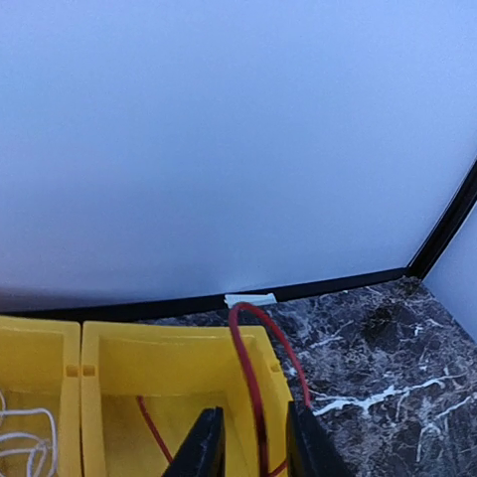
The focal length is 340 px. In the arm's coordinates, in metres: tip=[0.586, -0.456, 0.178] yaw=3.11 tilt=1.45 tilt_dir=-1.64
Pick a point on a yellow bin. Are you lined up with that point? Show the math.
Yellow bin: at (184, 370)
Spot straight below the gripper: below the picture
Gap right in the picture: about -0.014 m
Gap up in the picture: about 0.089 m
Picture right, in the arm's axes = (cos(yaw), sin(yaw)) = (cos(3.11), sin(3.11)) = (-1.000, 0.032)
Picture up, in the arm's axes = (-sin(yaw), cos(yaw)) = (-0.032, -1.000)
Move = gap right * picture right + gap up * picture up = -0.014 * (-1.000, 0.032) + 0.089 * (-0.032, -1.000) = (0.011, -0.089) m
Goal = tip + move = (0.586, -0.456) + (0.011, -0.089) = (0.597, -0.545) m
Distance to move = sqrt(0.011^2 + (-0.089)^2) = 0.090 m
Lined up (within 0.02 m)? 0.090 >= 0.02, so no
